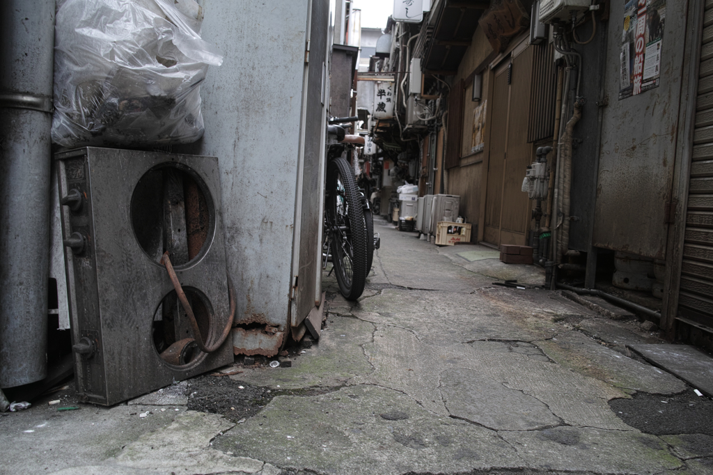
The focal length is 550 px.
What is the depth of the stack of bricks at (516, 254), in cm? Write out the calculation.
Opposite edges: (499, 253), (532, 254)
Actual size ≈ 25.8 cm
Size in pixels = √((532 − 499)² + (254 − 253)²) = 33 px
Distance from the camera = focal length × actual size / size in pixels = 550 × 25.8 / 33 = 430.0 cm
